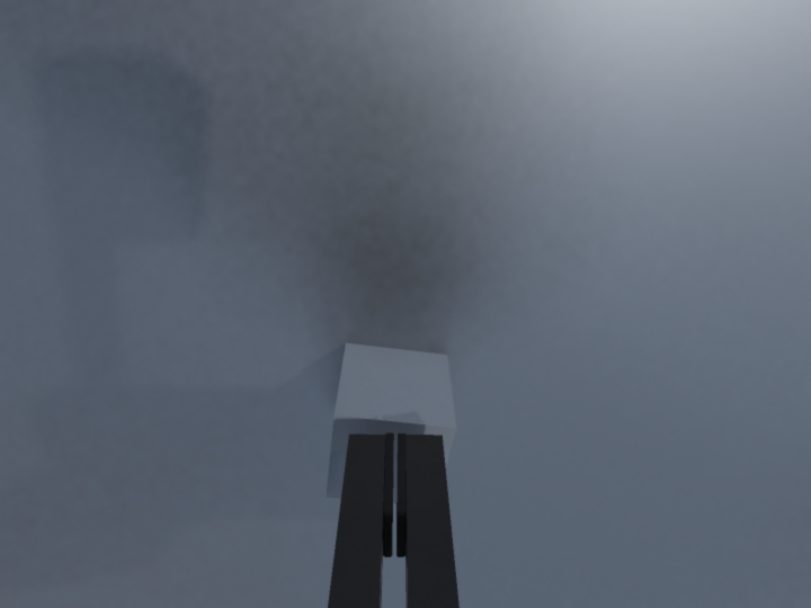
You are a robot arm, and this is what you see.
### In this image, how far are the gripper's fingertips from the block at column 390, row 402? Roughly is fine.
about 16 mm

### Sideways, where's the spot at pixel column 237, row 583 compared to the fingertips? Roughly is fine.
left 72 mm

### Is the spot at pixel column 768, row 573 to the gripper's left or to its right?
right

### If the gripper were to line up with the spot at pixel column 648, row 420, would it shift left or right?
right

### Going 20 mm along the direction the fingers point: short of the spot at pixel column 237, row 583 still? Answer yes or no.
yes

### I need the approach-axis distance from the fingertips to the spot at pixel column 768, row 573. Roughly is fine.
about 43 mm

